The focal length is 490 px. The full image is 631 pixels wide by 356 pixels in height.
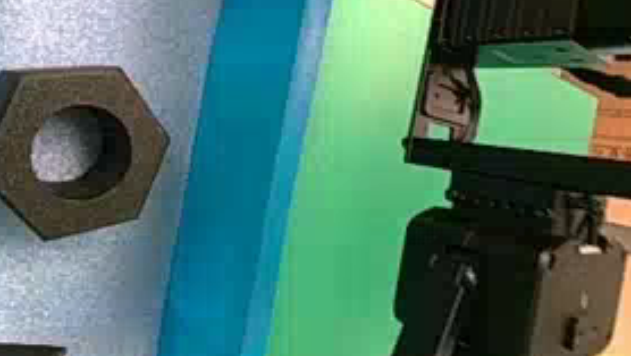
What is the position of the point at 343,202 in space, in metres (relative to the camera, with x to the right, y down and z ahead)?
(0.027, 0.024, 0.472)

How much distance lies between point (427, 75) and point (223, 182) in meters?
0.162

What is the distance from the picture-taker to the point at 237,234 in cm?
30.6

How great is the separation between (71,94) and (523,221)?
0.228 m

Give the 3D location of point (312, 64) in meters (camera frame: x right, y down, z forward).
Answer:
(-0.002, -0.067, 0.285)

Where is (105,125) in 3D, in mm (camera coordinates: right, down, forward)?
(-129, -32, 297)

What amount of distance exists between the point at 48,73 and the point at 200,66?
0.350 ft

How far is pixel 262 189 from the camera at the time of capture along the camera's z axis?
0.954ft

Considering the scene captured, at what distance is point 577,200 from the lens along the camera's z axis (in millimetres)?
172

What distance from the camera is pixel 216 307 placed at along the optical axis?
1.030ft

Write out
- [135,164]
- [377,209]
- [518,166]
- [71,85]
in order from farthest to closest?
[377,209] → [135,164] → [71,85] → [518,166]

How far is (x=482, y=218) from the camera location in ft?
0.594

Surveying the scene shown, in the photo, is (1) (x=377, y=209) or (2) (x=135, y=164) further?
(1) (x=377, y=209)

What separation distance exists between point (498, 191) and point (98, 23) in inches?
9.61

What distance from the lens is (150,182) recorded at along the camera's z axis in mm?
303

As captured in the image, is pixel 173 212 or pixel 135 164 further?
pixel 173 212

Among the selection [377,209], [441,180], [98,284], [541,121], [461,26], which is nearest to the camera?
[461,26]

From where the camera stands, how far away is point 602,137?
2062 mm

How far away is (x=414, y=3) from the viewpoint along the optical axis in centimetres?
48.6

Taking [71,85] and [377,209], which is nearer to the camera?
[71,85]

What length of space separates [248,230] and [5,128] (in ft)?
0.459

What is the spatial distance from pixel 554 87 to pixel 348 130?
0.483 m

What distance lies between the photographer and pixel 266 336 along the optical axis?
0.302m
